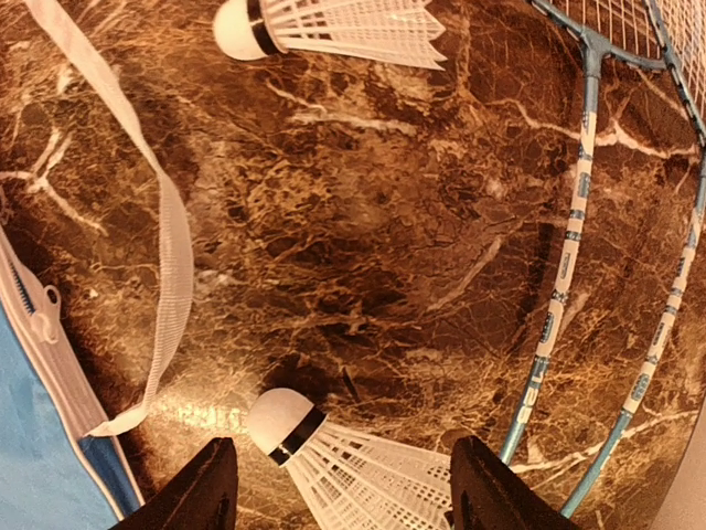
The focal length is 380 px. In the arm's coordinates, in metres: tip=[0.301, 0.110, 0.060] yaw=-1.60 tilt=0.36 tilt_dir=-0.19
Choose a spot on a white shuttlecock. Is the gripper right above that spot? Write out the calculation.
White shuttlecock: at (288, 28)
Spot straight below the gripper: (336, 385)
Gap right in the picture ≈ -0.017 m
Gap up in the picture ≈ 0.130 m
Picture right, in the arm's axes = (cos(yaw), sin(yaw)) = (cos(-1.60), sin(-1.60)) = (-0.029, -1.000)
Picture up, in the arm's axes = (-sin(yaw), cos(yaw)) = (1.000, -0.029)
Move = gap right · picture right + gap up · picture up = -0.017 · (-0.029, -1.000) + 0.130 · (1.000, -0.029) = (0.130, 0.013) m
Target = tip + move = (0.301, 0.110) + (0.130, 0.013) = (0.431, 0.123) m
Distance to move = √(0.130² + 0.013²) = 0.131 m
Lined up (within 0.02 m)? 0.131 ≥ 0.02, so no
